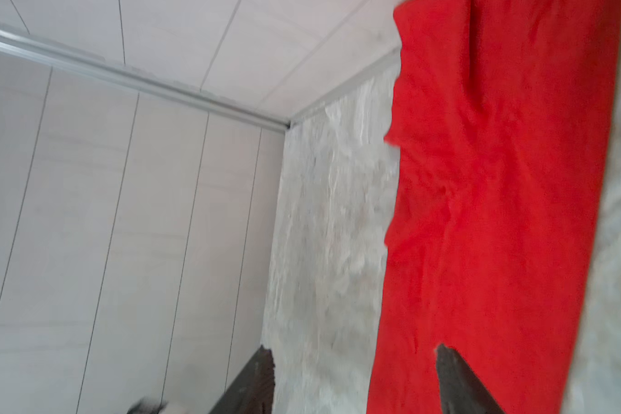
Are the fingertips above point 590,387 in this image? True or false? True.
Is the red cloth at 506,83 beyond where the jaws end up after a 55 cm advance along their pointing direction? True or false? False.
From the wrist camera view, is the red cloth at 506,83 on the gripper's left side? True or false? False.
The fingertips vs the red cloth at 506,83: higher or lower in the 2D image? Lower.
